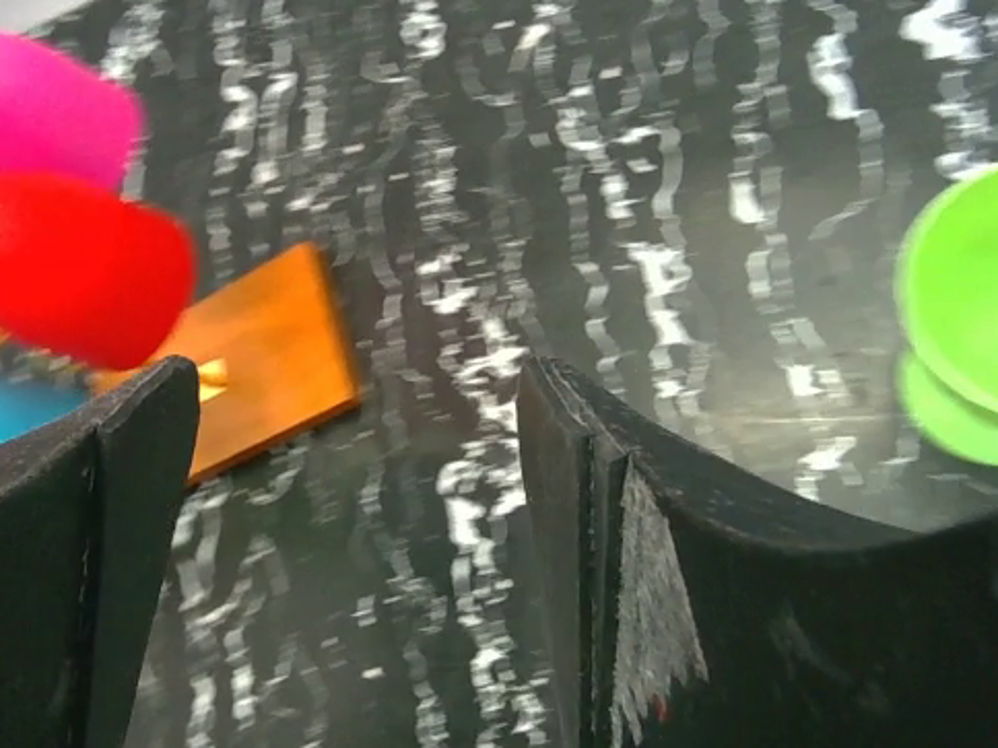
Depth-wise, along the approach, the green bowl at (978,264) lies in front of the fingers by 88 millimetres.
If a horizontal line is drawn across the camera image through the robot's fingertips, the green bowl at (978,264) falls above it.
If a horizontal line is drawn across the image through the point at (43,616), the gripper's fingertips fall above it.
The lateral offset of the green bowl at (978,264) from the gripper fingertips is 201 millimetres right.
